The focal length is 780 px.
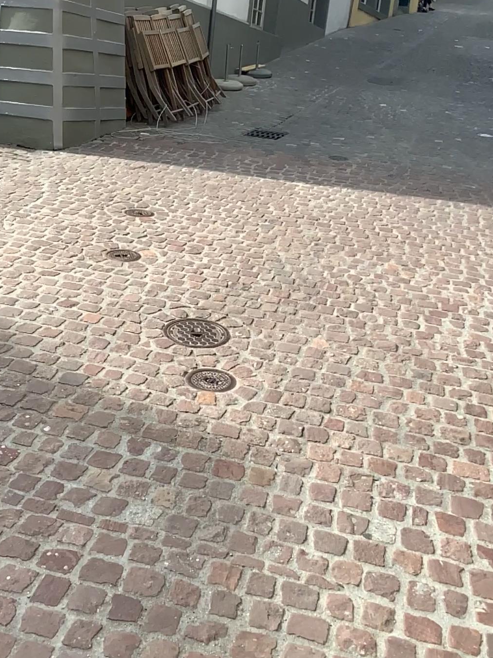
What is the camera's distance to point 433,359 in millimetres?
3487

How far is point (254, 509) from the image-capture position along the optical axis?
2.39m

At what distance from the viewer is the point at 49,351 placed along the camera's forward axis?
124 inches

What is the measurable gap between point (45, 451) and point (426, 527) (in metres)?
1.24

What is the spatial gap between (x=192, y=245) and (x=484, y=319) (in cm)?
166

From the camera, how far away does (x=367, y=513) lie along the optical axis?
8.00 ft

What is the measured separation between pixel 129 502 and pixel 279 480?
506 millimetres

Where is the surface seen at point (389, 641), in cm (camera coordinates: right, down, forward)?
(36, 79, 195)

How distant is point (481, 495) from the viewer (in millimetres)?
2609

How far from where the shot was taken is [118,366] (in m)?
3.11

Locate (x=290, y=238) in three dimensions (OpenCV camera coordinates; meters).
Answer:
(0.27, -0.56, 4.86)

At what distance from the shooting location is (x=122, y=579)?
80.2 inches

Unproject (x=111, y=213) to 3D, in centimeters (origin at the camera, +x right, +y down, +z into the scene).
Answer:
(-86, -73, 493)

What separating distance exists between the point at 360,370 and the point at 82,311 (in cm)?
127

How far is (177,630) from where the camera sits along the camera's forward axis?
1895 mm

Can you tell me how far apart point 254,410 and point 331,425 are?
11.4 inches

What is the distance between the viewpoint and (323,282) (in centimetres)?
422
